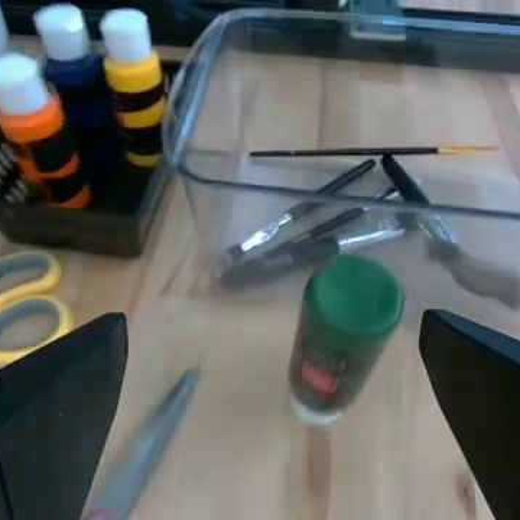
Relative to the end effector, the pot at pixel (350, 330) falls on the right.
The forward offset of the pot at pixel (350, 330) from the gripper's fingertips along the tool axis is 1.4 inches.
